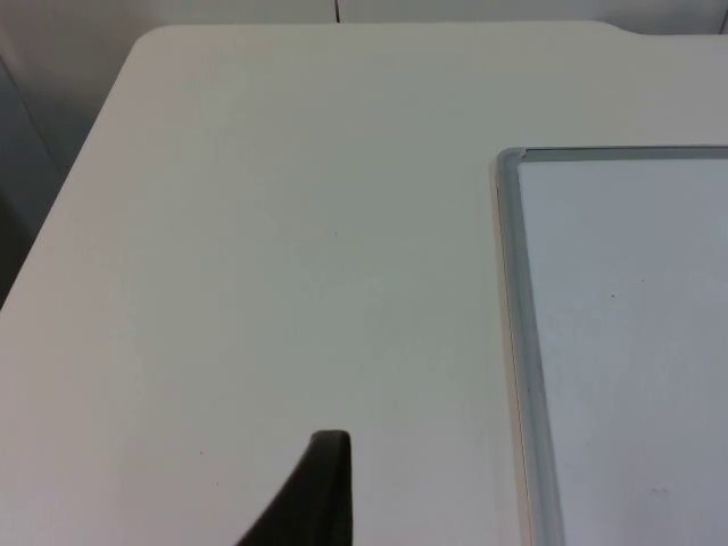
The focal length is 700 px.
Compute the depth of the bare counter at (286, 228) in camera coordinates.
A. 86.5cm
B. 53.8cm
Answer:
B
Distance of point (25, 462) relative to the bare counter at (286, 228)?
A. 48.1cm
B. 11.8cm
C. 23.8cm
D. 5.8cm
Answer:
C
I'd like the distance from the camera to point (60, 130).
A. 85.3cm
B. 44.1cm
C. 165.2cm
D. 22.8cm
Answer:
A
